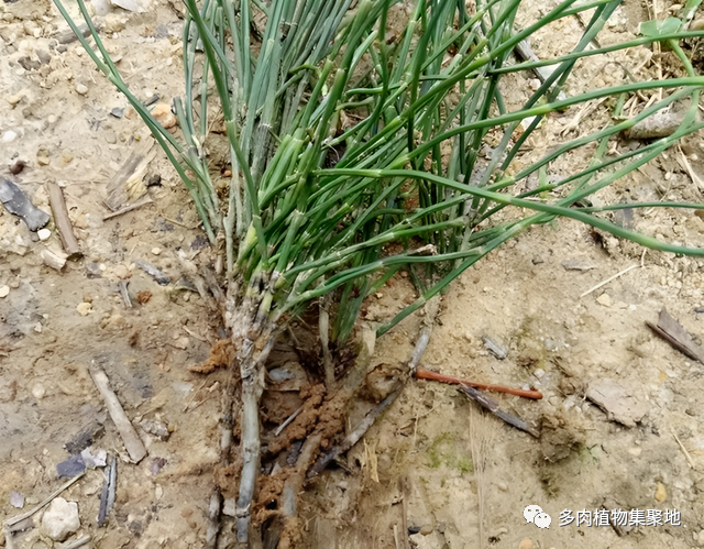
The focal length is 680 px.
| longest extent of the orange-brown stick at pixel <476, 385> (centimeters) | 7.5 |
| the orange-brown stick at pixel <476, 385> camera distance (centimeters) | 39.8 |
